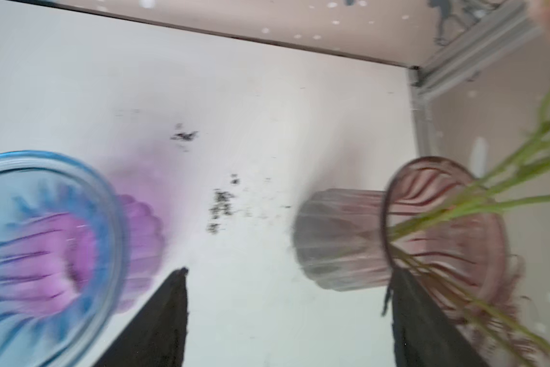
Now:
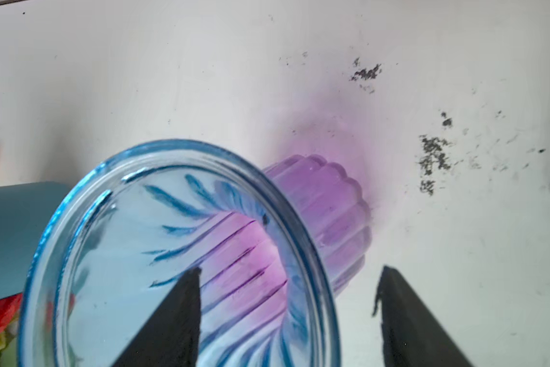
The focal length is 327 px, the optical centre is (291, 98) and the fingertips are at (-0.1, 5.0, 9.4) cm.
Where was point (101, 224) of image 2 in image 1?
out of view
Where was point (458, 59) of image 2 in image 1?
[250, 138]
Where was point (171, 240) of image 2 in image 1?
[3, 232]
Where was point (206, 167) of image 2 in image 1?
[68, 174]
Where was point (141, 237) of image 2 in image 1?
out of view
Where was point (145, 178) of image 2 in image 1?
[7, 176]
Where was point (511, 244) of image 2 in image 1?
[260, 270]
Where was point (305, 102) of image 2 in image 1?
[129, 151]
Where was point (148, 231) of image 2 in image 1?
out of view
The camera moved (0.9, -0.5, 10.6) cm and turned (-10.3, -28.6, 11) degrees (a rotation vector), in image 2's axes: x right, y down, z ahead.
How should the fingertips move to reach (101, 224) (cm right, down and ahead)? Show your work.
In image 1: out of view, so can't triangulate
Depth by eye ≈ 11.1 cm
Right of the camera ≈ -6.5 cm
Down from the camera ≈ 4.0 cm
Offset = (right, down, depth) - fingertips = (-6.5, 4.0, 11.1) - (-0.1, 5.0, 9.4) = (-6.4, -1.0, 1.7) cm
If I closed now, would that point be between the fingertips? no
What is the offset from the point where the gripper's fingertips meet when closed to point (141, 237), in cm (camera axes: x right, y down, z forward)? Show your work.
In image 1: out of view, so can't triangulate
Depth by eye ≈ 12.2 cm
Right of the camera ≈ -5.6 cm
Down from the camera ≈ 4.8 cm
Offset = (right, down, depth) - fingertips = (-5.6, 4.8, 12.2) - (-0.1, 5.0, 9.4) = (-5.5, -0.2, 2.8) cm
If I closed now, would that point be between the fingertips? no
